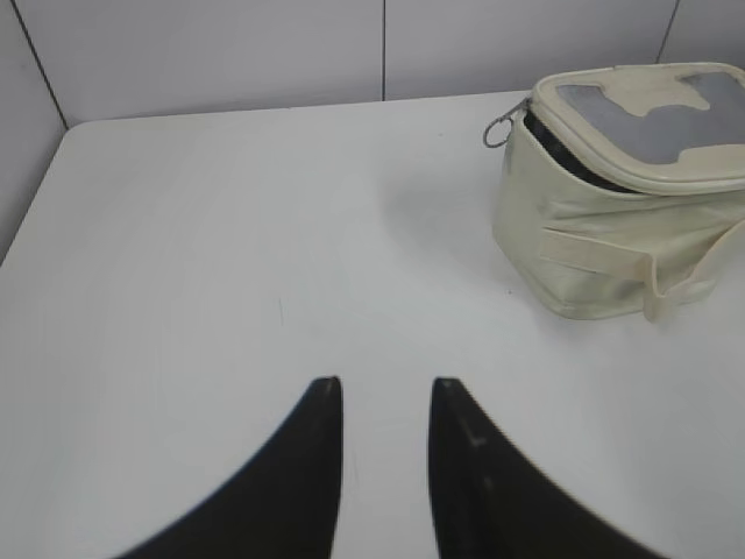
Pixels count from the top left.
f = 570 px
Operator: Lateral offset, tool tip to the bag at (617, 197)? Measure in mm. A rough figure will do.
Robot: Right: 148 mm.
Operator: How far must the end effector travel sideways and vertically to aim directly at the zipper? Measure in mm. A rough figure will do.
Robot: Right: 132 mm, then up: 2 mm.
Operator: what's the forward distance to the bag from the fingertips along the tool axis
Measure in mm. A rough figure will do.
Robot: 252 mm.
